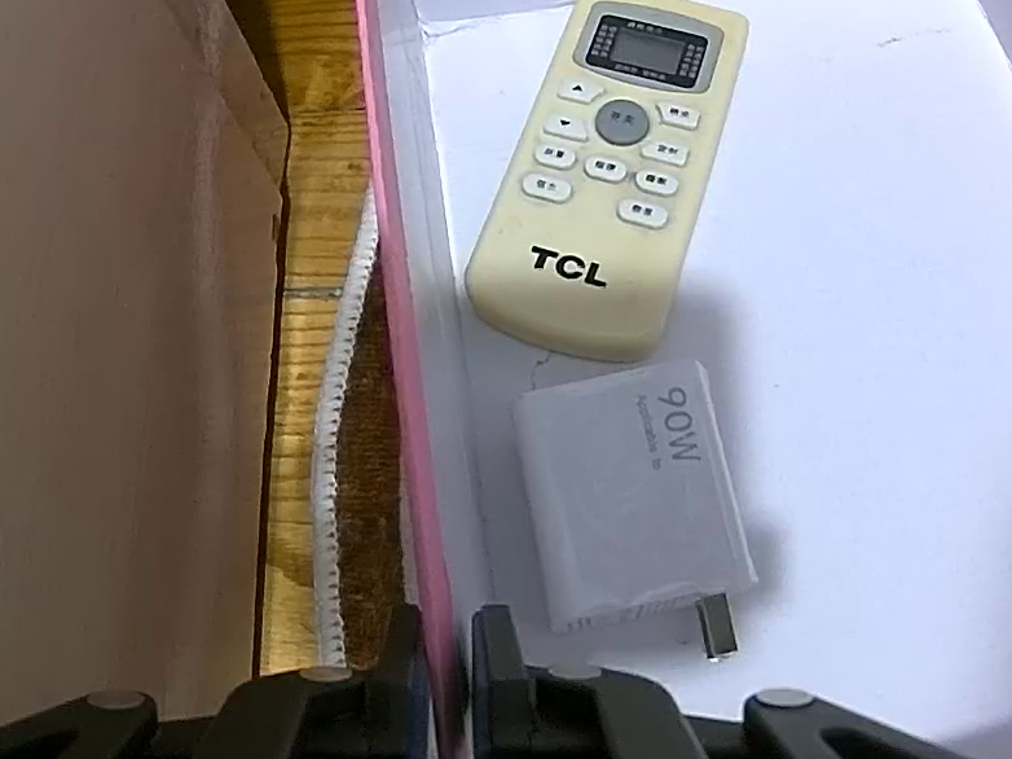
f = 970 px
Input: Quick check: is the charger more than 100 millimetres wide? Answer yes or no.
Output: no
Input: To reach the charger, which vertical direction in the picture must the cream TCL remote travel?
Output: down
